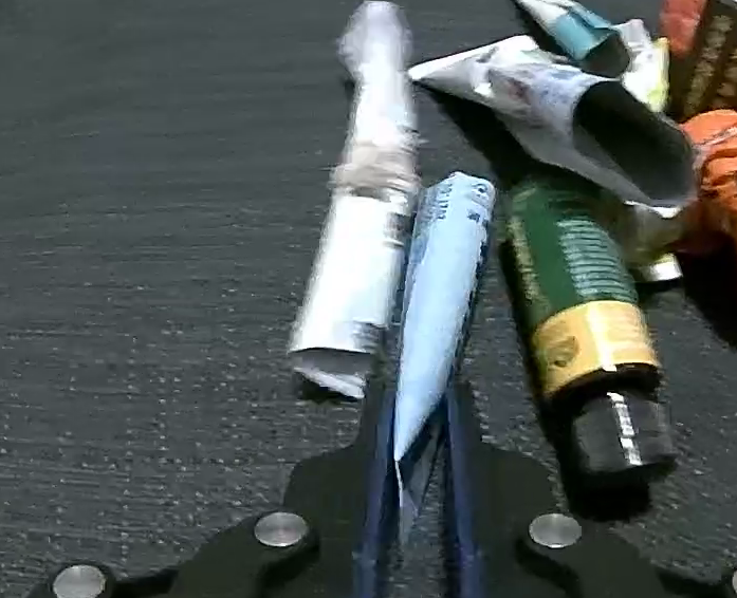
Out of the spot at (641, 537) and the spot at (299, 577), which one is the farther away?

the spot at (641, 537)

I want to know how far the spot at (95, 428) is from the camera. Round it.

~12 centimetres

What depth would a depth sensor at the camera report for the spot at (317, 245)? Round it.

~15 centimetres

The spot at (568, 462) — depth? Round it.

~12 centimetres

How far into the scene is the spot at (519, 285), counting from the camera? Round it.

~14 centimetres

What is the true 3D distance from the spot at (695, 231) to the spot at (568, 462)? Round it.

~6 centimetres

